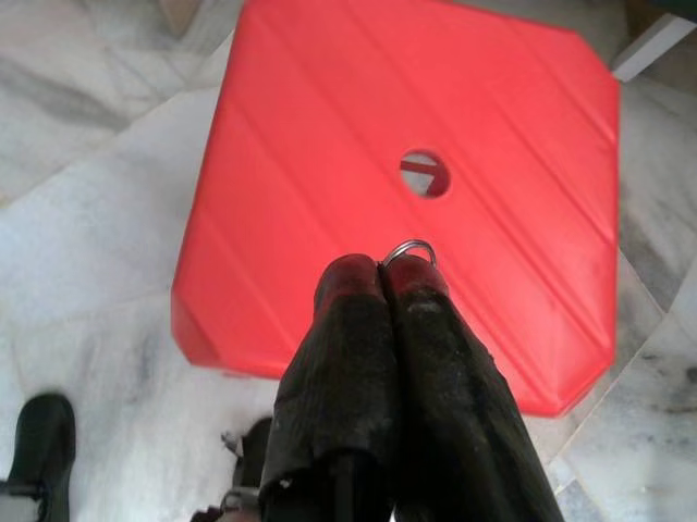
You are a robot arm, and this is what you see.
Estimate depth: point 528,280. Answer in mm.
Answer:
The picture puts point 528,280 at a depth of 259 mm.
Estimate depth: point 54,330. Answer in mm.
Answer:
The picture puts point 54,330 at a depth of 622 mm.
Estimate depth: point 56,456. Answer in mm.
Answer:
The picture puts point 56,456 at a depth of 567 mm.
Estimate depth: point 88,26. Answer in mm.
Answer:
The picture puts point 88,26 at a depth of 723 mm.
